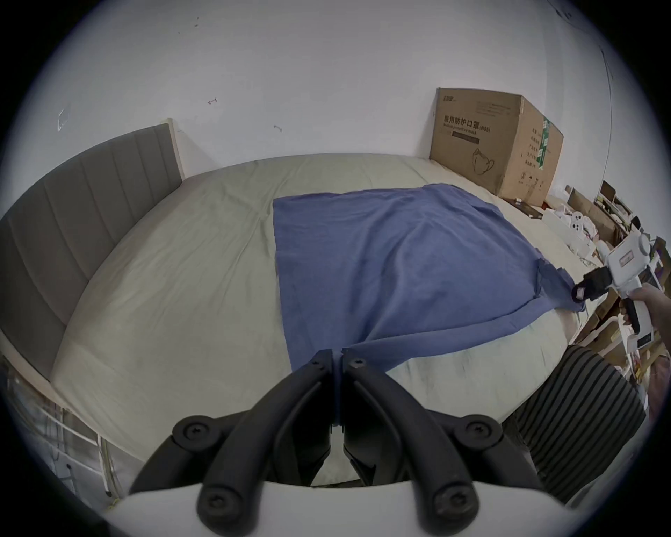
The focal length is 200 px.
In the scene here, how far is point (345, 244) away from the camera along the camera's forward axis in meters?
0.308

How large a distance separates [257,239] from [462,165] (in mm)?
1061

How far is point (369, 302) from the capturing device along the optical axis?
0.227 metres

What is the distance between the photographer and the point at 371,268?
27.0 cm

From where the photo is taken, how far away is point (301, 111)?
2.629ft

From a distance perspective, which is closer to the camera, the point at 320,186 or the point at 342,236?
the point at 342,236

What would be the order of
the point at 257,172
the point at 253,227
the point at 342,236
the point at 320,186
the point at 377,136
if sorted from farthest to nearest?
the point at 377,136
the point at 257,172
the point at 320,186
the point at 253,227
the point at 342,236

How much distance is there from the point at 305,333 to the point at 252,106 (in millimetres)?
1106

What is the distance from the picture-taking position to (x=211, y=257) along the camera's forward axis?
12.30 inches

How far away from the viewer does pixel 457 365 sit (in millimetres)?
179

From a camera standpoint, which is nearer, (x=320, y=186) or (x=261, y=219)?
(x=261, y=219)

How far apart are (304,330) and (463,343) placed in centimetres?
18.4

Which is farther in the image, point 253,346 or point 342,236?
point 342,236

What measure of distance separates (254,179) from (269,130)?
0.443 metres

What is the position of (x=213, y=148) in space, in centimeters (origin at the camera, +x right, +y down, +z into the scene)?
(-66.7, -65.8, 81.4)

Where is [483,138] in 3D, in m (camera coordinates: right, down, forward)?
(0.692, -0.617, 0.626)

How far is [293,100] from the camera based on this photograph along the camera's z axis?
754 millimetres

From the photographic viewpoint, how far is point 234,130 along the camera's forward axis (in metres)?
0.786

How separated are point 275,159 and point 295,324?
970 millimetres

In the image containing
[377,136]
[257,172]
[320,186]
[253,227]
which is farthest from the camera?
[377,136]

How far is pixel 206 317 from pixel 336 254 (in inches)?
8.06

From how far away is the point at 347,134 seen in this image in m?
0.932

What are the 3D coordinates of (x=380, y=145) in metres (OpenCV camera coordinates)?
(0.258, -0.723, 0.998)
